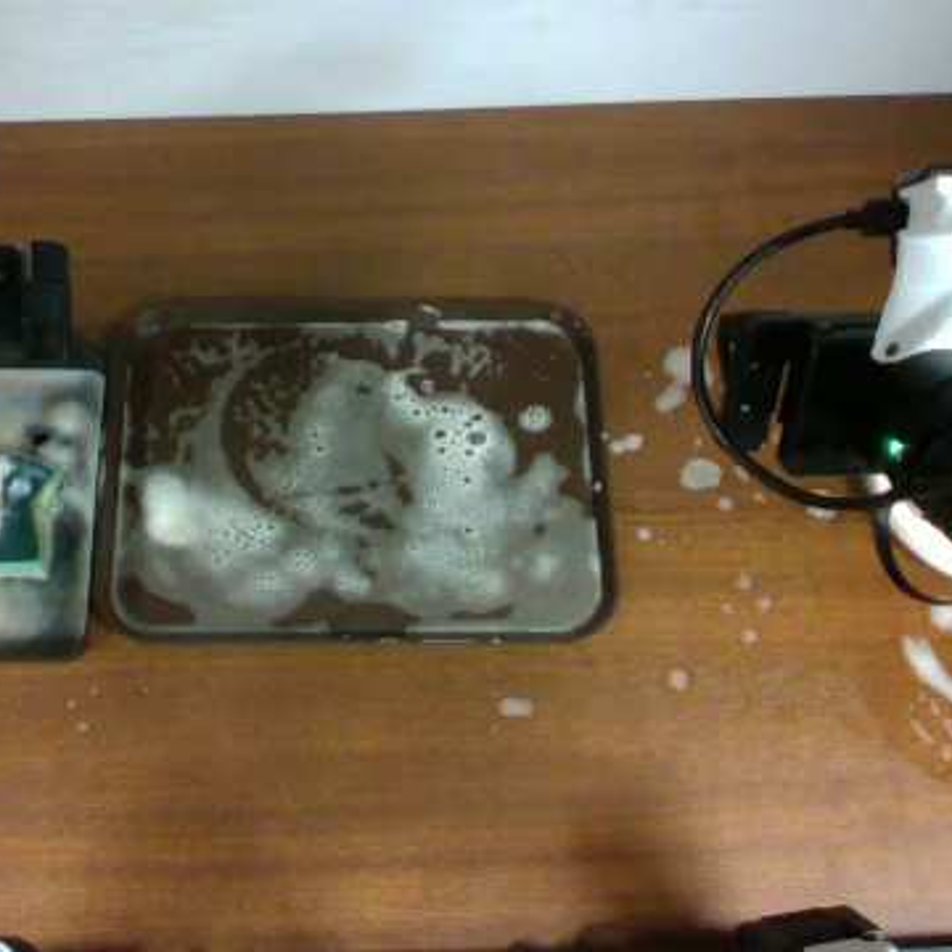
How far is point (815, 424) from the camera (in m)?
0.519
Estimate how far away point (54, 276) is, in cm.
69.3
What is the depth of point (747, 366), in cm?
52.6
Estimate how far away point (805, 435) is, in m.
0.521
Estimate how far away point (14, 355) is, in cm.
67.7
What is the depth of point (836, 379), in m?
0.510
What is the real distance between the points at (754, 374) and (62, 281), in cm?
38.5
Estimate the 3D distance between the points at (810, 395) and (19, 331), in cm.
41.4
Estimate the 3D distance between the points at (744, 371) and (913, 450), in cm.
8.2
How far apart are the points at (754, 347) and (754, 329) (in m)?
0.009
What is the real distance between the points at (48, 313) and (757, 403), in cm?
39.0
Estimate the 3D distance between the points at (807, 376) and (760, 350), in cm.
2.5
